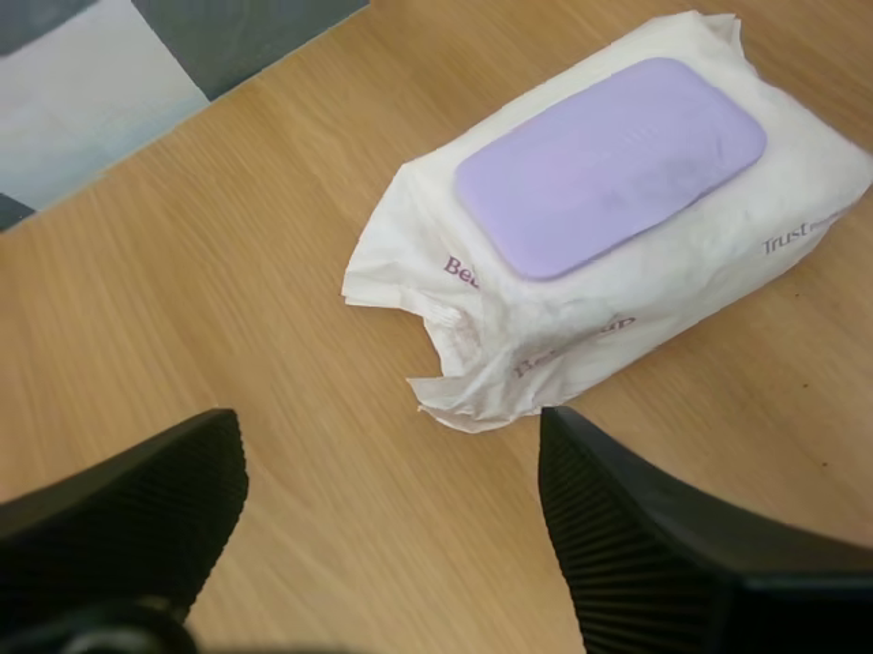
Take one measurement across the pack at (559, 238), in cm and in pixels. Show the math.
True size ≈ 18.0 cm
Endpoints: (423, 320), (796, 99)
Size in the image = √((796 − 423)² + (320 − 99)²) = 434 px
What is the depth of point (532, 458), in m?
0.24
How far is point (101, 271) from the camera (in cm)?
32.1
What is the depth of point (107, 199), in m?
0.34
